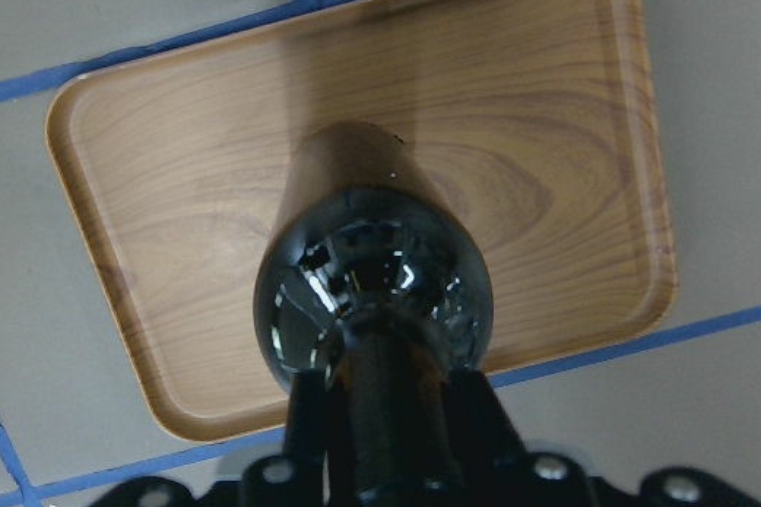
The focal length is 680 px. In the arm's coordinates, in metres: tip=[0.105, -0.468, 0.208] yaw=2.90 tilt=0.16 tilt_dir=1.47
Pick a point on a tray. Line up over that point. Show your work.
Tray: at (506, 70)
Spot straight below the gripper: (350, 173)
Offset right in the image ≈ 0.082 m
Offset up in the image ≈ 0.054 m
Image right, in the arm's axes = (cos(yaw), sin(yaw)) = (cos(2.90), sin(2.90)) = (-0.971, 0.239)
Image up, in the arm's axes = (-sin(yaw), cos(yaw)) = (-0.239, -0.971)
Move = offset right × image right + offset up × image up = 0.082 × (-0.971, 0.239) + 0.054 × (-0.239, -0.971) = (-0.093, -0.033) m
New position = tip + move = (0.105, -0.468) + (-0.093, -0.033) = (0.012, -0.501) m
Distance to move = √((-0.093)² + (-0.033)²) = 0.099 m
Lined up before the move (within 0.02 m)? 0.099 ≥ 0.02, so no
